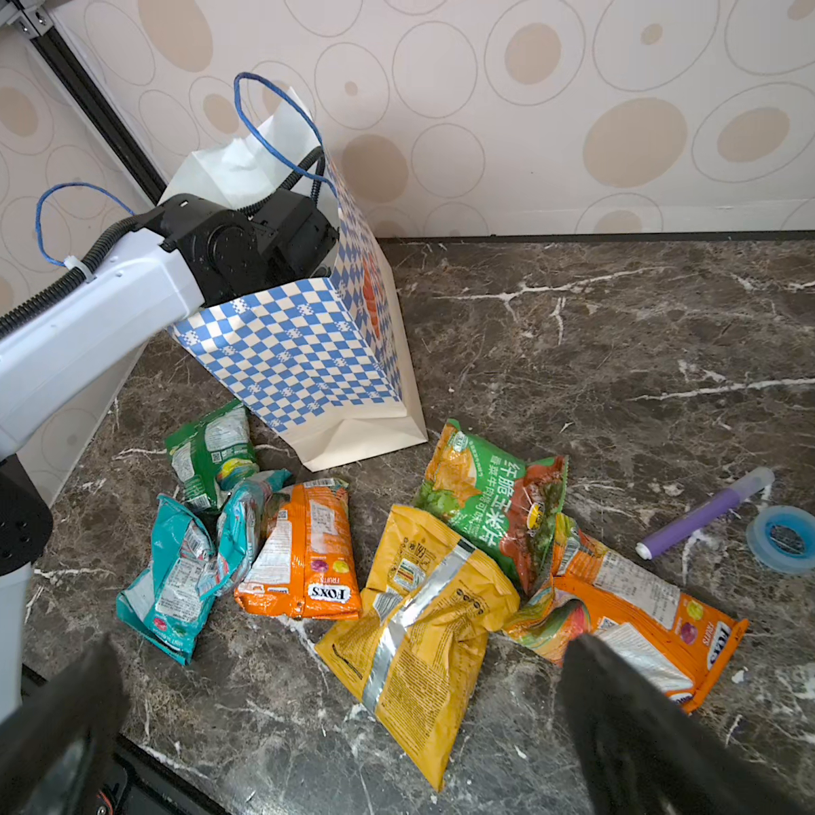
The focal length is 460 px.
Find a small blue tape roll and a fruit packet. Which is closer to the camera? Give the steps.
Small blue tape roll: at (792, 519), depth ≈ 38.4 cm
Fruit packet: at (498, 496), depth ≈ 45.2 cm
Comparison: 38.4 < 45.2
Closer to the camera: small blue tape roll
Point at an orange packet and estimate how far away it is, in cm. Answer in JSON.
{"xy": [299, 581], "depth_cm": 46.6}
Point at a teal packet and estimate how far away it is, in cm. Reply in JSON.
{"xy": [163, 606], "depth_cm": 51.9}
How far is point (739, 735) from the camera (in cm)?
34.6
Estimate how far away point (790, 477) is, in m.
0.41
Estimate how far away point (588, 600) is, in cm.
36.9
